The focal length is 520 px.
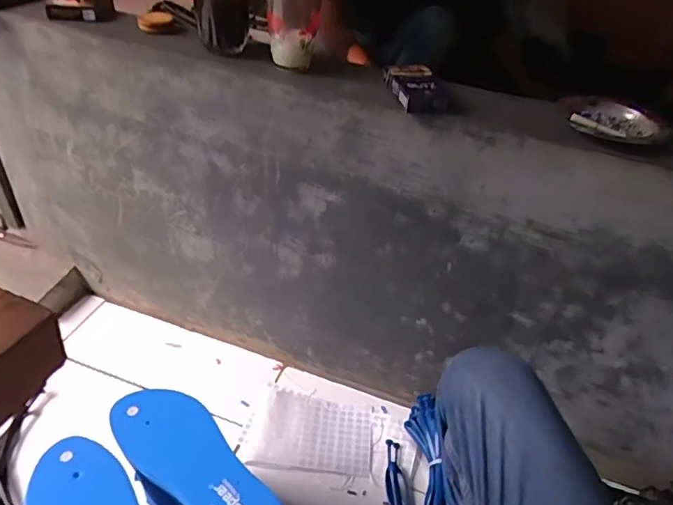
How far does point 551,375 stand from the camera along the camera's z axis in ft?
2.380

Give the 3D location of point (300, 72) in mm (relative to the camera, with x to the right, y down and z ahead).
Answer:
(-44, -225, 647)

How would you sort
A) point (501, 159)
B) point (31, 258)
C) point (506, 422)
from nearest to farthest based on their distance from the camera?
point (506, 422) → point (501, 159) → point (31, 258)

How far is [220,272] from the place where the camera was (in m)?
0.874

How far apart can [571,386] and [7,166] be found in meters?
0.984

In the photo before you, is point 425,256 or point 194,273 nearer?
point 425,256

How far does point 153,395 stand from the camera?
0.627m

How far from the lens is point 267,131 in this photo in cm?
67.1

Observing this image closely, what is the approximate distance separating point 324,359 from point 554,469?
1.547 ft

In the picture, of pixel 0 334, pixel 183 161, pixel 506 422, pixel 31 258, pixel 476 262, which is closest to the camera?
pixel 0 334

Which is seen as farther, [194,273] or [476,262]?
[194,273]

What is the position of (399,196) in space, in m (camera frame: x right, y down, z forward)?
(0.080, -0.071, 0.654)

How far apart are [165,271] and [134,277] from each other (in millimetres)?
84

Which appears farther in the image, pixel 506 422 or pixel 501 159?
pixel 501 159

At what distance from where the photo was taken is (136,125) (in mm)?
752

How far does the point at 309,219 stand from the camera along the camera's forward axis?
28.92 inches

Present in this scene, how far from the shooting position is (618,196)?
549 mm

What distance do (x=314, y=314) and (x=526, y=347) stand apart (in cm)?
32.8

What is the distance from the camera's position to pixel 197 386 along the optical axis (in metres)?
0.905

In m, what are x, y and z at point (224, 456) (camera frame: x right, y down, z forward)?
(-0.121, 0.221, 0.573)

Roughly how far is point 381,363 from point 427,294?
18.3 centimetres

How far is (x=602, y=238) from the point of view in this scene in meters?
0.583

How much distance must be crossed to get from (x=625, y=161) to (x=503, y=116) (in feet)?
0.438
